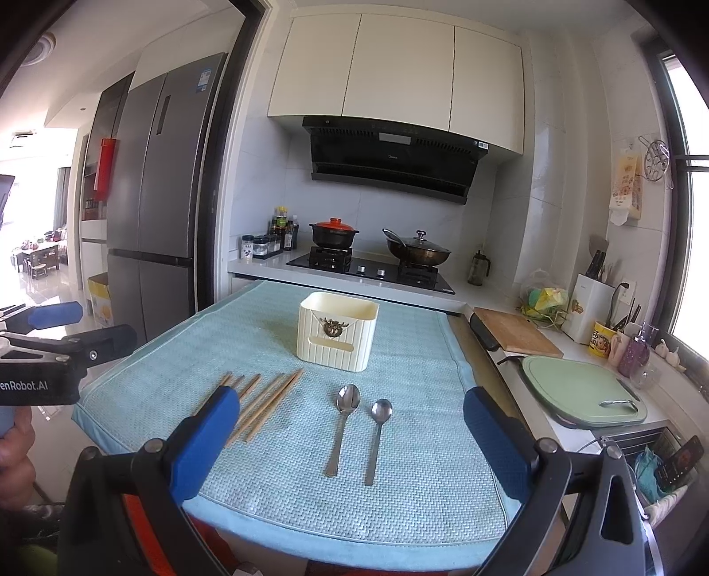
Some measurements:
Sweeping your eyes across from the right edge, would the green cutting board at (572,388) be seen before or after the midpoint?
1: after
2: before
2
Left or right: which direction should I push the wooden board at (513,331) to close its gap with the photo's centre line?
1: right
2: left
2
